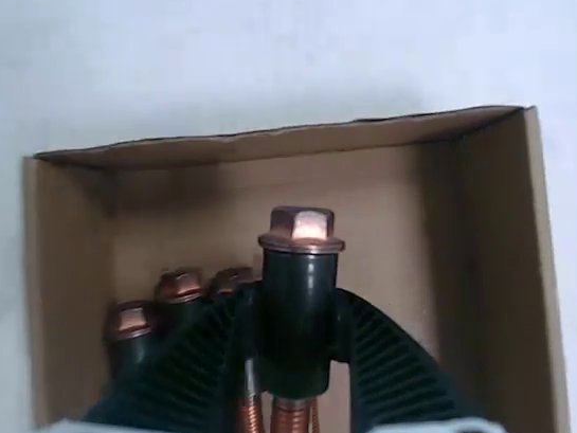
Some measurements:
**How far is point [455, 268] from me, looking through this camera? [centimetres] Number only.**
19.0

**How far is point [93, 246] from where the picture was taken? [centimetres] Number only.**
17.7

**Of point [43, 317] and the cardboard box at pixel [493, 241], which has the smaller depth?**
point [43, 317]

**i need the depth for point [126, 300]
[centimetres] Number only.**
19.0

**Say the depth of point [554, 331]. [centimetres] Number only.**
14.4

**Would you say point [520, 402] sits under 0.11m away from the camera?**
No.

